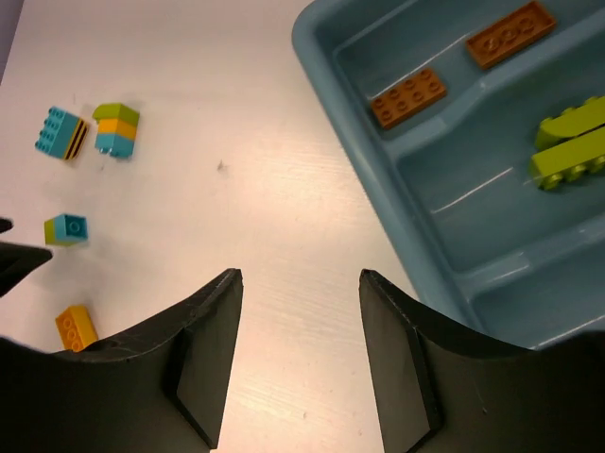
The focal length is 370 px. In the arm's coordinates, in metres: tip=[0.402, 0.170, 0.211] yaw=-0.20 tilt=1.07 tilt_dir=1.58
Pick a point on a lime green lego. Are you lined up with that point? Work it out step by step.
Lime green lego: pixel (584, 118)
Going straight down, the gripper lands at: (383, 285)
Error right in the image ~ 0.157 m
Error up in the image ~ 0.118 m
Image right, in the arm's axes = (cos(yaw), sin(yaw)) = (cos(-0.20), sin(-0.20)) = (0.980, -0.199)
Image up, in the arm's axes = (-sin(yaw), cos(yaw)) = (0.199, 0.980)
Move = error right * image right + error up * image up = 0.157 * (0.980, -0.199) + 0.118 * (0.199, 0.980) = (0.177, 0.084) m
Target = tip + move = (0.402, 0.170) + (0.177, 0.084) = (0.579, 0.254) m
Length of the move = sqrt(0.177**2 + 0.084**2) = 0.196 m
Lined up (within 0.02 m)? 0.196 >= 0.02, so no
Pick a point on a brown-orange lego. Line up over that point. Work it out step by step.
Brown-orange lego: pixel (423, 89)
Going straight down, the gripper lands at: (383, 285)
Error right in the image ~ 0.046 m
Error up in the image ~ 0.177 m
Image right, in the arm's axes = (cos(yaw), sin(yaw)) = (cos(-0.20), sin(-0.20)) = (0.980, -0.199)
Image up, in the arm's axes = (-sin(yaw), cos(yaw)) = (0.199, 0.980)
Move = error right * image right + error up * image up = 0.046 * (0.980, -0.199) + 0.177 * (0.199, 0.980) = (0.080, 0.164) m
Target = tip + move = (0.402, 0.170) + (0.080, 0.164) = (0.482, 0.334) m
Length of the move = sqrt(0.080**2 + 0.164**2) = 0.182 m
Lined up before moving (within 0.02 m)? 0.182 >= 0.02, so no
